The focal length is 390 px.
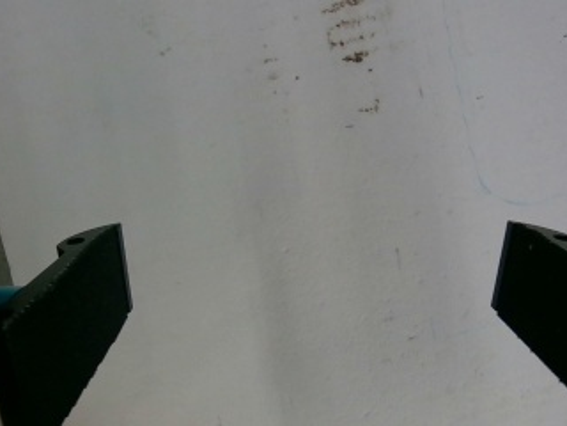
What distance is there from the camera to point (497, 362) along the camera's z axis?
10.35 inches

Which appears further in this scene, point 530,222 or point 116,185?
point 530,222

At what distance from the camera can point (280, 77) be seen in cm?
24.1

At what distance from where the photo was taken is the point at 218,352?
0.242m

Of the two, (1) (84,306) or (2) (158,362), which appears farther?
(2) (158,362)

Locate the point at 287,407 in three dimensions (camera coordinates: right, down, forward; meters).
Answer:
(0.003, 0.125, 0.248)

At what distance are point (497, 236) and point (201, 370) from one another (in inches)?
8.32

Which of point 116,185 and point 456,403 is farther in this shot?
point 456,403

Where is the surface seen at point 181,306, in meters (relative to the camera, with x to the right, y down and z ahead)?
(-0.064, 0.058, 0.239)

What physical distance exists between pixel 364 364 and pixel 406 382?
32 mm

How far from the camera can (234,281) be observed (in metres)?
0.242

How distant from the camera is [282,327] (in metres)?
0.246

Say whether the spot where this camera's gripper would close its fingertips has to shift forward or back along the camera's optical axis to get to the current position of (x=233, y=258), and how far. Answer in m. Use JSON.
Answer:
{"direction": "forward", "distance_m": 0.129}

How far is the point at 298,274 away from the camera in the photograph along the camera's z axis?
0.808 ft

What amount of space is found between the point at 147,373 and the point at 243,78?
0.194 metres

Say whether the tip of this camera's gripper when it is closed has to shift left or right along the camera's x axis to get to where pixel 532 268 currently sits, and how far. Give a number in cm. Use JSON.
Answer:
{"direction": "right", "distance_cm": 5.1}

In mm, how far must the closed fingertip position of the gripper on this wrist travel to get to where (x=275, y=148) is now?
138

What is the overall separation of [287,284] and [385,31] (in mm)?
173

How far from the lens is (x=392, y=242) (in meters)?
0.252

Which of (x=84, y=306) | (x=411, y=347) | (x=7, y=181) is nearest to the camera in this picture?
(x=84, y=306)

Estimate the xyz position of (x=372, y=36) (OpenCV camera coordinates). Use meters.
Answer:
(0.056, -0.112, 0.246)

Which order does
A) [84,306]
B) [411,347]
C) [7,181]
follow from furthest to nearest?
[411,347]
[7,181]
[84,306]

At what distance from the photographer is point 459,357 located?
260mm

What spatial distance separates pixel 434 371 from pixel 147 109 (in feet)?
0.822

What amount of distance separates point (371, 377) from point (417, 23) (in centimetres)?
23.0

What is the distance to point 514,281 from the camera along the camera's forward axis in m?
0.093

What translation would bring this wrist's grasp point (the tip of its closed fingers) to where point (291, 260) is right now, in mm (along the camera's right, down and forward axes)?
(0, 23, 133)
